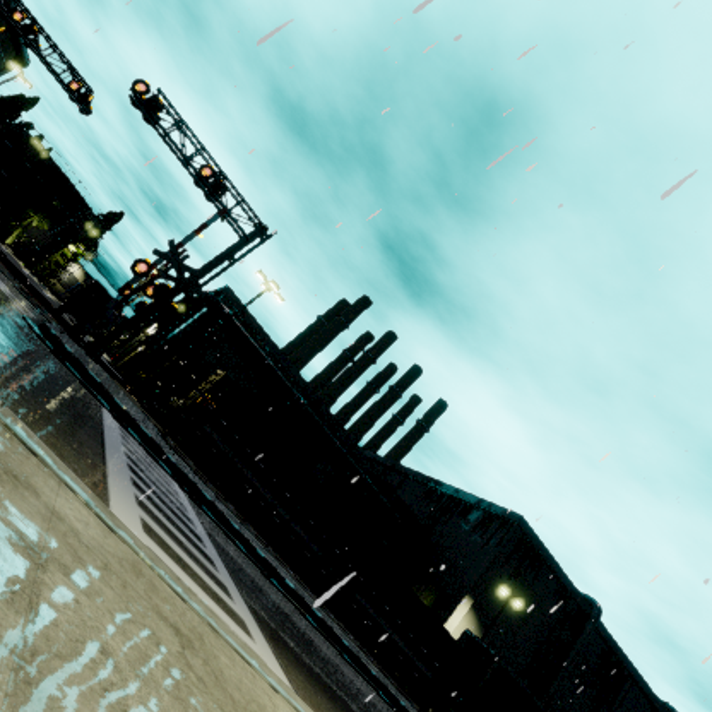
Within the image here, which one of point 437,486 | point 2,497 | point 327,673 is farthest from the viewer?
point 437,486

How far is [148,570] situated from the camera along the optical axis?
143 inches

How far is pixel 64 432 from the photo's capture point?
6881 mm

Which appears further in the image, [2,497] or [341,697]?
[341,697]

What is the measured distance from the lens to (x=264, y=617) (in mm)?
9245

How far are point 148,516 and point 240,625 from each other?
5.63ft

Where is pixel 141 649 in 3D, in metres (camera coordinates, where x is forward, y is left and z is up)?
(2.50, 0.84, -1.15)

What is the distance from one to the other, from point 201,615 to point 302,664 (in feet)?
18.2

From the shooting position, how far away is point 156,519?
771 cm

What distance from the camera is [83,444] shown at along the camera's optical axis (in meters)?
7.36

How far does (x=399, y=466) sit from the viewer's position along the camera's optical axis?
223ft

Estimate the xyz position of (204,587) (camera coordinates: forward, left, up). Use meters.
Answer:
(6.82, 1.64, -2.54)

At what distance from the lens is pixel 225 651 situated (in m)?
3.73

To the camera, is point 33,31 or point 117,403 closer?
point 117,403

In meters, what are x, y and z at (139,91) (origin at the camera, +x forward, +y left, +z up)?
(22.30, 8.78, 10.99)

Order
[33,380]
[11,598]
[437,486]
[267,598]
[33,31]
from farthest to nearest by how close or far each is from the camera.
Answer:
[437,486] → [33,31] → [267,598] → [33,380] → [11,598]

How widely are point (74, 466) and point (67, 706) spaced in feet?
15.2

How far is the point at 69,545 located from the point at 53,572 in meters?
0.43

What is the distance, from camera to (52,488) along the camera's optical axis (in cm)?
323

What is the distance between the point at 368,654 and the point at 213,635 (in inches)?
1148

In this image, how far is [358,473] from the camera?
5224 centimetres

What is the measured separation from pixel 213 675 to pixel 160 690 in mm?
846

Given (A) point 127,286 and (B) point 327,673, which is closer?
(B) point 327,673
